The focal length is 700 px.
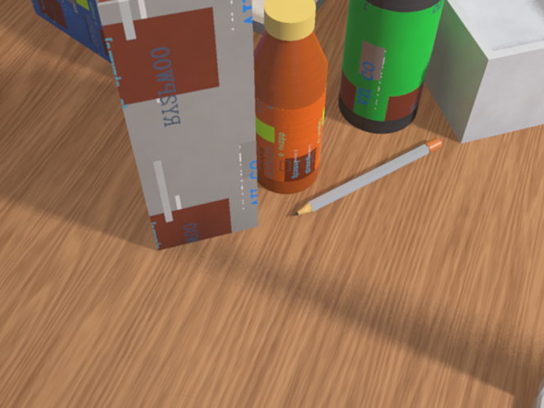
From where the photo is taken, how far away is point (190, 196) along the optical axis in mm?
440

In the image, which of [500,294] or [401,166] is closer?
[500,294]

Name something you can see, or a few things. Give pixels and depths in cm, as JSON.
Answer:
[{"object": "bottle", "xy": [289, 97], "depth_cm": 42.7}, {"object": "pencil", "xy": [370, 176], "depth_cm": 50.6}]

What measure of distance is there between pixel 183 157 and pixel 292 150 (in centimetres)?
8.8

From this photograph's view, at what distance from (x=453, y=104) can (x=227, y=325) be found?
0.245 metres

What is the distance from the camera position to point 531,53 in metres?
0.475

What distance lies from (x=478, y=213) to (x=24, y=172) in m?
0.333

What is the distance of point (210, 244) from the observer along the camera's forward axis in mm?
482

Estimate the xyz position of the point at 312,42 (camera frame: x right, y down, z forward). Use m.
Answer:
(0.024, -0.097, 0.415)

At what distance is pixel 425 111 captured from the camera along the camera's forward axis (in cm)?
55.6

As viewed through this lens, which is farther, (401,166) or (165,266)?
(401,166)

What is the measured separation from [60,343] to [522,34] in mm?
458

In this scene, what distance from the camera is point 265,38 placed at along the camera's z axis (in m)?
0.416

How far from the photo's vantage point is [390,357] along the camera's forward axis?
0.432m

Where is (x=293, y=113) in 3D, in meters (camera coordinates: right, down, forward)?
(0.014, -0.057, 0.439)

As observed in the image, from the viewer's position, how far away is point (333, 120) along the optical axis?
55.0 cm

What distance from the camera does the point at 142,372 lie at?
1.401ft
